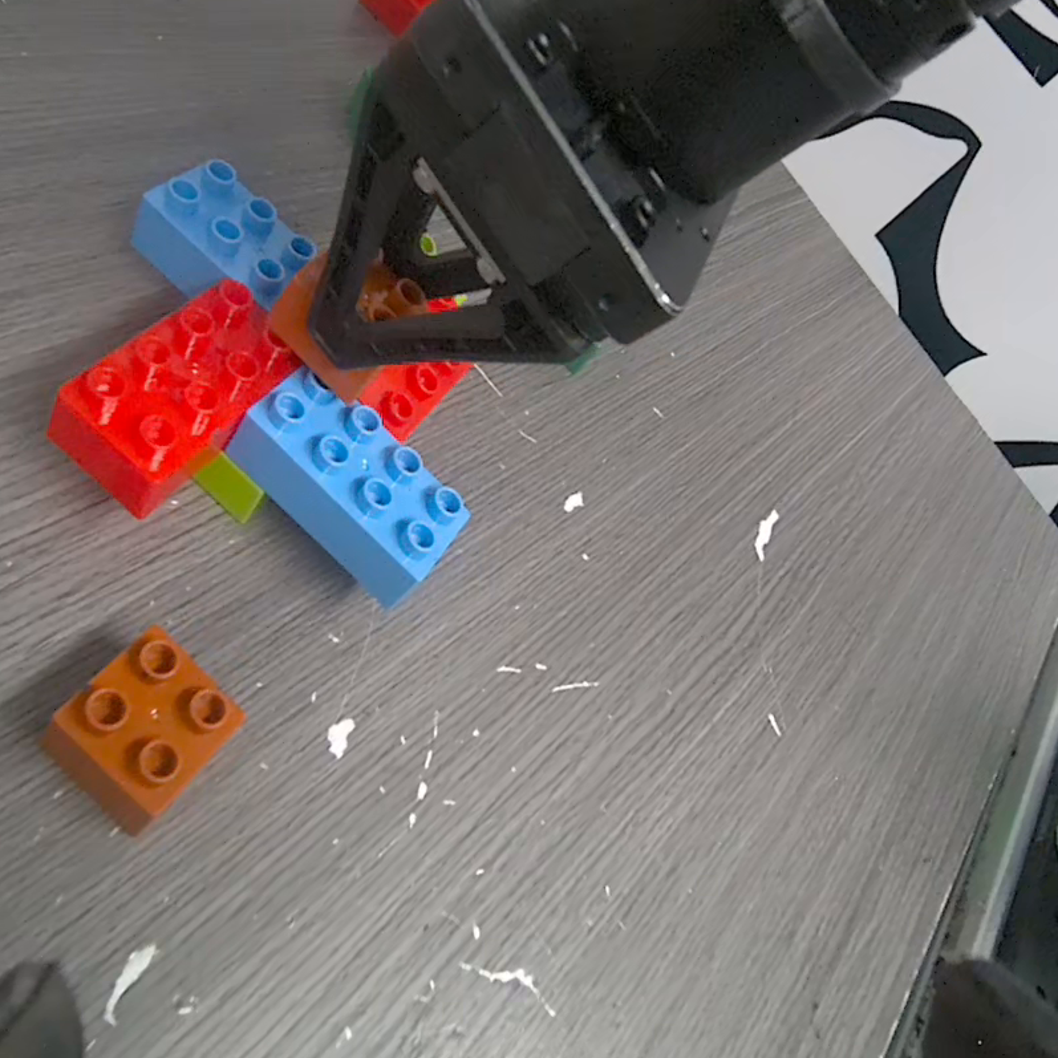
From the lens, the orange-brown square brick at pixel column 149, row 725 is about 20.5 centimetres away.
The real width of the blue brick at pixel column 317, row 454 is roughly 3.5 centimetres.
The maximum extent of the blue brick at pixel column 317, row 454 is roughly 6.2 centimetres.
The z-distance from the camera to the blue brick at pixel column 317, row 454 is 24.0 centimetres.
